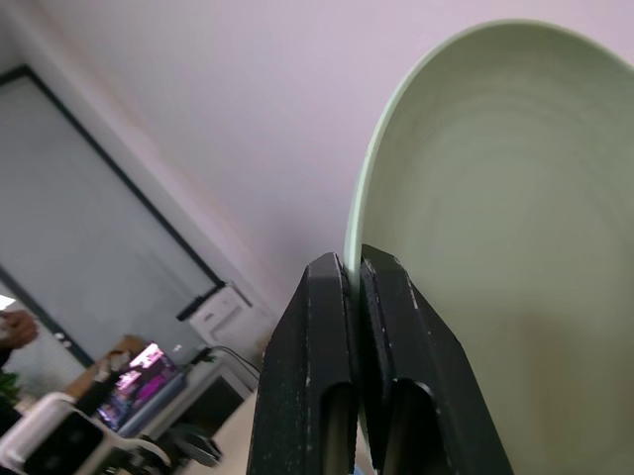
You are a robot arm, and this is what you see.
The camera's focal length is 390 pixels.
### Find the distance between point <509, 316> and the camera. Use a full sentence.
The range from the camera to point <509, 316> is 12.7 cm.

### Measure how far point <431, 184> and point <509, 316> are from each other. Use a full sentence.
The straight-line distance between point <431, 184> and point <509, 316> is 5.0 cm.

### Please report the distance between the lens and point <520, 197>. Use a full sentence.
In this image, the depth of point <520, 197> is roughly 14.0 cm.

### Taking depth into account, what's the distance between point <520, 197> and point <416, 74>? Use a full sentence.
Point <416, 74> lies at a distance from point <520, 197> of about 6.6 cm.

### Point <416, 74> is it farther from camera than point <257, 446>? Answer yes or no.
yes

